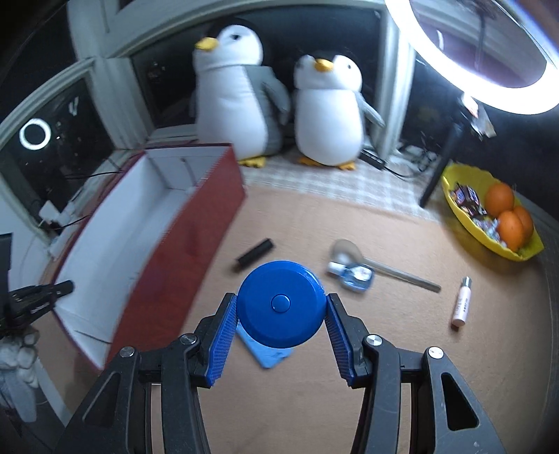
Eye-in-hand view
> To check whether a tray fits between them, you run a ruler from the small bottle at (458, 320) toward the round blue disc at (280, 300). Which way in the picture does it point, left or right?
left
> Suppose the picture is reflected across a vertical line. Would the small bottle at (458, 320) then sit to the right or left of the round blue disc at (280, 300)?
left
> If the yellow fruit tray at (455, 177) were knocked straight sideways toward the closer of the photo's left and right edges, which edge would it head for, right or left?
right
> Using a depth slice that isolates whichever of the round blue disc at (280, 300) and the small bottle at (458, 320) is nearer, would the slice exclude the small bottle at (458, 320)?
yes
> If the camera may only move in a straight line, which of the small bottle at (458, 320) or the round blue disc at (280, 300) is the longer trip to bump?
the small bottle
